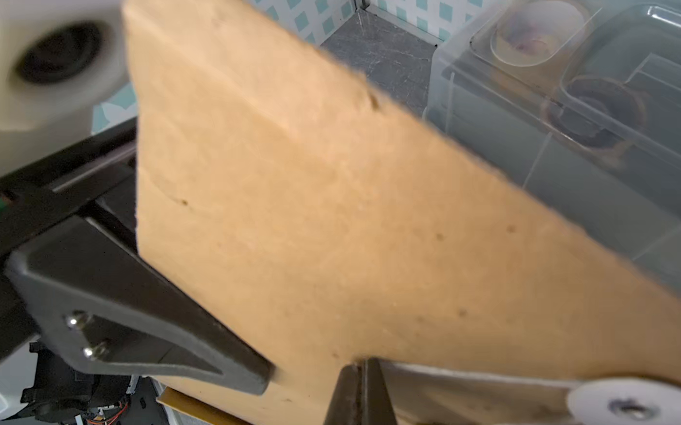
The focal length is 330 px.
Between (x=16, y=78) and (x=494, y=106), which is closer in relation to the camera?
(x=16, y=78)

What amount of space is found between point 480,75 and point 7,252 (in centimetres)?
34.7

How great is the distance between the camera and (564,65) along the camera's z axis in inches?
11.39

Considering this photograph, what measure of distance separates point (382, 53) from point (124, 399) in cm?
69.1

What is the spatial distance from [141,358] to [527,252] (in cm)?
13.8

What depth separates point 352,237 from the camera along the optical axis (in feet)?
0.198

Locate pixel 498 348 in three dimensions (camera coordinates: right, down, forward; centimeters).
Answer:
(3.3, 2.7, 6.7)

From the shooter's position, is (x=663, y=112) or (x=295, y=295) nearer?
(x=295, y=295)

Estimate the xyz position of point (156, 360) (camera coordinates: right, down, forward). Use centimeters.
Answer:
(-6.8, 5.2, 12.7)

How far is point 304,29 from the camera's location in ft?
2.353

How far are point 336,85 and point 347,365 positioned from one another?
7.7cm

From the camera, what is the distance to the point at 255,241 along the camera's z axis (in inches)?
2.89

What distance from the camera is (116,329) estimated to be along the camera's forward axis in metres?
0.129

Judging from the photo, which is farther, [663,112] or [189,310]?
[663,112]

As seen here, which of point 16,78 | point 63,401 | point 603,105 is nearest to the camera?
point 16,78

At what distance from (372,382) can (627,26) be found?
386mm

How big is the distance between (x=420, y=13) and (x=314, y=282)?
71.7cm

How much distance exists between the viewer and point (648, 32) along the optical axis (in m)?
0.276

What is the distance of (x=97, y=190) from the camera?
11.5 centimetres

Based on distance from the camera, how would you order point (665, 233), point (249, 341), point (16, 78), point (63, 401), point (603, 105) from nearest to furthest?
point (16, 78)
point (249, 341)
point (665, 233)
point (603, 105)
point (63, 401)

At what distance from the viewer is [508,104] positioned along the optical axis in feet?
0.991

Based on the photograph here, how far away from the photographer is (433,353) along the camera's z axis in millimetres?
77

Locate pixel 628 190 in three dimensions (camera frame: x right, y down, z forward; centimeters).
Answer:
(23.4, -1.6, 24.9)
